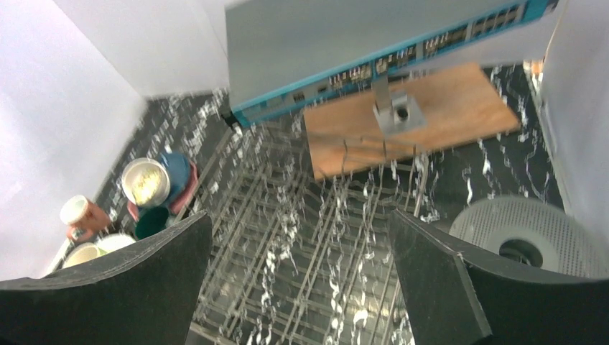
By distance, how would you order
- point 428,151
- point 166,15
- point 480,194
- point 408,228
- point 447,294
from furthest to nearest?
point 166,15 → point 428,151 → point 480,194 → point 408,228 → point 447,294

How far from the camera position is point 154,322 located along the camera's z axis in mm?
91

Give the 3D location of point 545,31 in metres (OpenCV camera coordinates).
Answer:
(0.520, -0.311, 0.666)

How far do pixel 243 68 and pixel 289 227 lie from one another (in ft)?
1.080

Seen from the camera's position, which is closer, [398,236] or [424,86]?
[398,236]

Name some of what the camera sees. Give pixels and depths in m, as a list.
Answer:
- perforated disc (502, 223): 0.484 m
- pink plate (190, 192): 0.757 m
- blue plate (177, 169): 0.768 m
- grey box (345, 36): 0.448 m
- wooden board (446, 108): 0.697 m
- salmon mug (82, 213): 0.726 m

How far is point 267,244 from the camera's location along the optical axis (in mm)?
646

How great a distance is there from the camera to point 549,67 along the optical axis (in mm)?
655

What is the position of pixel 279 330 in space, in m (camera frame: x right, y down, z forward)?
(-0.046, 0.273, 0.549)

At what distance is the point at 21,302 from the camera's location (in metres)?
0.049

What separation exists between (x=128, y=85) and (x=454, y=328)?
1214 millimetres

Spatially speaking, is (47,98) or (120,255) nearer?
(120,255)

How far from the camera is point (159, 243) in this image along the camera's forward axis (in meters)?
0.099

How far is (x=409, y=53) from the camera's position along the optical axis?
0.415 m

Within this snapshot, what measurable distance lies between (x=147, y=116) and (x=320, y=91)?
2.568ft

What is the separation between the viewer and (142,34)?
87.2cm

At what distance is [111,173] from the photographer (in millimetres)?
905

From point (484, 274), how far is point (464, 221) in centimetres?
48.3
